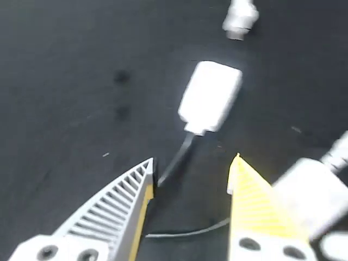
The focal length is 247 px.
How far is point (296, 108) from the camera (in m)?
0.18
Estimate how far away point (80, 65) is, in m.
0.24
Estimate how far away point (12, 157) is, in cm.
23.0
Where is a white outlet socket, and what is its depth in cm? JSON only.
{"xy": [209, 98], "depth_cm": 18.2}
